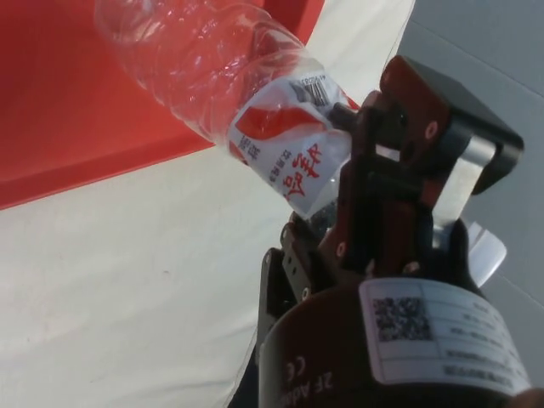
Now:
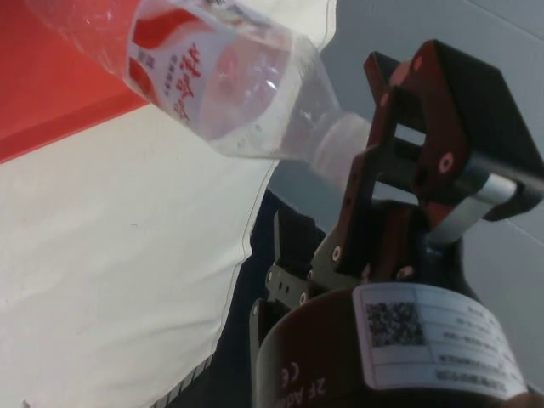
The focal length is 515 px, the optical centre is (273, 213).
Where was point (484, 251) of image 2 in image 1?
[515, 334]
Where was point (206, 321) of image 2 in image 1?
[220, 381]
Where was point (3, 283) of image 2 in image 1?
[28, 321]
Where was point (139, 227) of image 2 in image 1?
[171, 275]
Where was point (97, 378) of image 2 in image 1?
out of view
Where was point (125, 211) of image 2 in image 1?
[159, 257]
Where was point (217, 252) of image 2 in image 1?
[241, 309]
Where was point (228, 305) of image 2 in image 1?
[244, 366]
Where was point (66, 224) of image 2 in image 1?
[101, 266]
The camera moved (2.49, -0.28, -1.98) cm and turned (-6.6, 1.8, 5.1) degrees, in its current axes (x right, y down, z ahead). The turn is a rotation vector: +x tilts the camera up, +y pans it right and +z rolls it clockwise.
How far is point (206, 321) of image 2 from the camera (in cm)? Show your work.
Same point in image 1: (220, 381)
Lens distortion: small
With the camera's turn undone = (220, 381) rotated by (6.6, -1.8, -5.1) degrees = (218, 323)
Shift in x = 218 − 206 = 12 px
Pixels from centre = 218 − 273 = -55 px
Depth = (focal length × move right − pixels from centre × move ahead) ÷ shift = (515 × 2.49 − (-55) × (-1.98)) ÷ 12 = (1282.35 − 108.9) ÷ 12 = 1173.45 ÷ 12 = 97.8 cm
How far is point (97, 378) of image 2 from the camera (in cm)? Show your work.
Same point in image 1: out of view, so can't triangulate
Estimated depth ≈ 74.2 cm
